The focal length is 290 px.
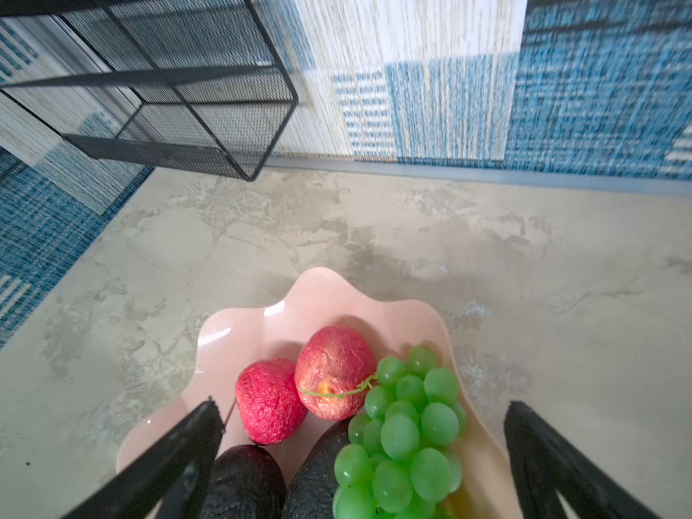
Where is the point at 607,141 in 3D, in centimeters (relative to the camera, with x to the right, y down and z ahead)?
(25.6, -10.9, 26.9)

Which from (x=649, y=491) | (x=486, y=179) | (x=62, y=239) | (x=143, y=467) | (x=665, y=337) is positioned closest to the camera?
(x=143, y=467)

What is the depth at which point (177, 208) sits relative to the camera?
474mm

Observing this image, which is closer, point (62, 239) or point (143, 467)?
point (143, 467)

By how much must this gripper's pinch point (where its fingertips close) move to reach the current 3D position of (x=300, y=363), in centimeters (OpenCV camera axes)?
(-3.5, 1.7, 10.8)

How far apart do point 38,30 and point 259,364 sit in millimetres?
589

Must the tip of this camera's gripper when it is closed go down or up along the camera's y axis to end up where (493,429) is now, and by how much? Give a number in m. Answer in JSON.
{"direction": "down", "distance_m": 0.064}

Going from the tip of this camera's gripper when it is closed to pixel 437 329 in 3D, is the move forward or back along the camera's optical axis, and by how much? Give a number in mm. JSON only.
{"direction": "forward", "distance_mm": 93}

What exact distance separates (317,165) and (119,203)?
1.418ft

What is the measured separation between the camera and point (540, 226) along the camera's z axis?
10.47 inches

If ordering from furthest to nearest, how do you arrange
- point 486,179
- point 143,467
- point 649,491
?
point 486,179, point 649,491, point 143,467

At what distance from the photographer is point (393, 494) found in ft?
0.421

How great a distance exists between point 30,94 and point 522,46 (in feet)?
2.190

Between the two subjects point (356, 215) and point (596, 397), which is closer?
point (596, 397)

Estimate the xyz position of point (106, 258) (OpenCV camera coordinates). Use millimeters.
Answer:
(-360, -1, 464)

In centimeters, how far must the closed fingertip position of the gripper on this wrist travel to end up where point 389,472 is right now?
5.8

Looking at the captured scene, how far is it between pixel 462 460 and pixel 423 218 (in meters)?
0.211

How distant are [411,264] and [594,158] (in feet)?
0.715

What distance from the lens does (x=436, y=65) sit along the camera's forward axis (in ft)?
0.930

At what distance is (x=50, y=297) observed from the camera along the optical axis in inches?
18.04

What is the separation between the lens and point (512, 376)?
21.5 cm

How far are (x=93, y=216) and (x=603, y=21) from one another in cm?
74.7

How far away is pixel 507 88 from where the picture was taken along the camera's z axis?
0.272m

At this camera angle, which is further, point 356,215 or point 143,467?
point 356,215

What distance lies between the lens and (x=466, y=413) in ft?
0.566

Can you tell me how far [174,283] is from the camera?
388 millimetres

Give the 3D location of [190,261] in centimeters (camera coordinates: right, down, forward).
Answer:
(-20.3, 0.3, 39.9)
